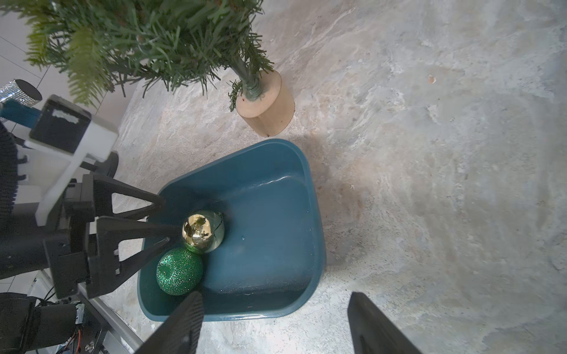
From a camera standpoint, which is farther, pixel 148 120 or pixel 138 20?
pixel 148 120

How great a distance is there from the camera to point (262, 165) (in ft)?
0.854

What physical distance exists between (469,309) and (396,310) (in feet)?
0.175

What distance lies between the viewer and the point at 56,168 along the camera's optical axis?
6.52 inches

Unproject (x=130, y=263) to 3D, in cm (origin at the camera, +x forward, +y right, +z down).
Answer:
(20.7, -15.1, 7.4)

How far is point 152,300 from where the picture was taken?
0.254m

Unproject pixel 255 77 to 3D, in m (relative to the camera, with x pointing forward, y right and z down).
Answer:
(0.257, -0.025, -0.133)

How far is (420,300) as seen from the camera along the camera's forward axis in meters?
0.176

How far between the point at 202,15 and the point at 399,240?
0.771ft

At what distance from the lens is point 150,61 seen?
13.0cm

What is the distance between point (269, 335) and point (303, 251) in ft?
0.312

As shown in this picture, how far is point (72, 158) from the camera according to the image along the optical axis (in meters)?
0.170

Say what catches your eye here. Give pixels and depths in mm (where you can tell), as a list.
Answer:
- dark teal plastic tub (319, 245)
- short pale wooden stump (270, 114): 276 mm

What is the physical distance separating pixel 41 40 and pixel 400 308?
0.334m

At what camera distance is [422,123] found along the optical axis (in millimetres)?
217

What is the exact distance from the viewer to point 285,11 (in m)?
0.398

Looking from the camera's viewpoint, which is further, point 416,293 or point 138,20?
point 416,293
